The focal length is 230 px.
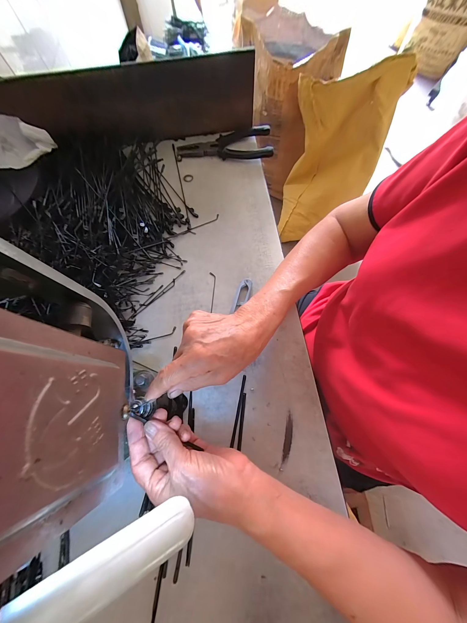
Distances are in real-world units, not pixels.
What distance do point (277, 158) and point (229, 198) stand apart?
2.991 feet

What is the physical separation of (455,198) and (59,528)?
1.056 ft

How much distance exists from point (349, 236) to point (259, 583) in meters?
0.410

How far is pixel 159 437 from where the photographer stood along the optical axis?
0.744 feet

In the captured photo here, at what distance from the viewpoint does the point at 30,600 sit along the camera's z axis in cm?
9.6

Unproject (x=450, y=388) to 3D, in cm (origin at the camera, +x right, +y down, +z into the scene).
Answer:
(17.0, 6.0, 18.0)

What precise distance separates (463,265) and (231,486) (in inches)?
10.05

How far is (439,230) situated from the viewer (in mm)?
190

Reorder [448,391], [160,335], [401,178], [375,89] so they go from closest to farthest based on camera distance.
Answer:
[448,391] < [401,178] < [160,335] < [375,89]

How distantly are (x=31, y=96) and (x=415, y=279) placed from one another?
2.027ft

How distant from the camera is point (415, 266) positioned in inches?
7.87

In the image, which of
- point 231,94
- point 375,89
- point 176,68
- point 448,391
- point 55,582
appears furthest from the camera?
point 375,89

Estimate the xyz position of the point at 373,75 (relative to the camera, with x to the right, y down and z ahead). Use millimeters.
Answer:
(406, -683, 665)

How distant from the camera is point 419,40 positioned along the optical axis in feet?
5.395

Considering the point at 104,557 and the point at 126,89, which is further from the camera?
the point at 126,89

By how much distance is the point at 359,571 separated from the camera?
0.184 m

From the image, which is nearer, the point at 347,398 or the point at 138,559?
the point at 138,559

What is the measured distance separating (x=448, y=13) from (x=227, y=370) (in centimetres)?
282.8

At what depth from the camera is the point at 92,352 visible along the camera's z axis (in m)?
0.138

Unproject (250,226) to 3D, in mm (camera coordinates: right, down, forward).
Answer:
(29, -147, 395)

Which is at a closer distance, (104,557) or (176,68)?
(104,557)

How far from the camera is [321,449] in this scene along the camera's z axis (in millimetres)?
284

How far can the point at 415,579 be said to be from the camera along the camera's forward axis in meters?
0.187
